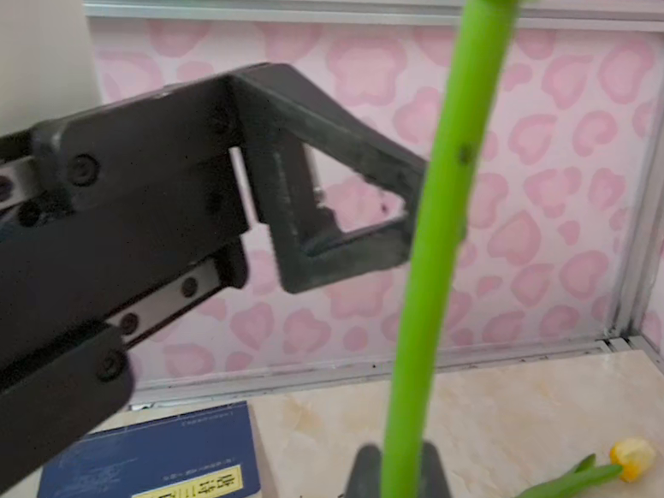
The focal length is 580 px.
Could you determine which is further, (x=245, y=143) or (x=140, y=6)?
(x=140, y=6)

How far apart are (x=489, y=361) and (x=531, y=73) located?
342 mm

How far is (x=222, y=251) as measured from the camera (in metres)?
0.189

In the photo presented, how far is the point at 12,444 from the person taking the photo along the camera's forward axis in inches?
5.50

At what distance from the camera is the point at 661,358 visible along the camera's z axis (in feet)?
2.394

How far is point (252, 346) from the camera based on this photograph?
0.750 metres

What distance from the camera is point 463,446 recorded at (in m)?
0.613

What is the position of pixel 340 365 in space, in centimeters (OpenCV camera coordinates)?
(1.5, 13.3, 76.8)

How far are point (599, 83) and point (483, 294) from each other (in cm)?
29.2

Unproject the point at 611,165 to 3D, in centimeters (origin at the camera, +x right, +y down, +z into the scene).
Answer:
(35.3, -9.8, 68.5)

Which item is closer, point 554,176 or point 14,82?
point 14,82

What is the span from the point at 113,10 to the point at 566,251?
592 mm

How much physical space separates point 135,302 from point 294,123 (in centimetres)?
6.5

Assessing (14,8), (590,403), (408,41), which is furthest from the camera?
(590,403)

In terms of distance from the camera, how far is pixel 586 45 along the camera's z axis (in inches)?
23.78

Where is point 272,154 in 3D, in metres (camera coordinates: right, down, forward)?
(-0.016, -0.026, 0.165)

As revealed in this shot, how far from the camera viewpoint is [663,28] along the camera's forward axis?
0.571 m

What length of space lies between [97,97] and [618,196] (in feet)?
2.296

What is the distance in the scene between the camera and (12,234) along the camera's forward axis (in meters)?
0.142

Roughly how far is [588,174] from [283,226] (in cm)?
61.9

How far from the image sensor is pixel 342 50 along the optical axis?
0.582 m

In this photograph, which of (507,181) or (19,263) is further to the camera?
(507,181)

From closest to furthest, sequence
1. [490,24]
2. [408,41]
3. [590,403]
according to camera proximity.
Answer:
[490,24] → [408,41] → [590,403]
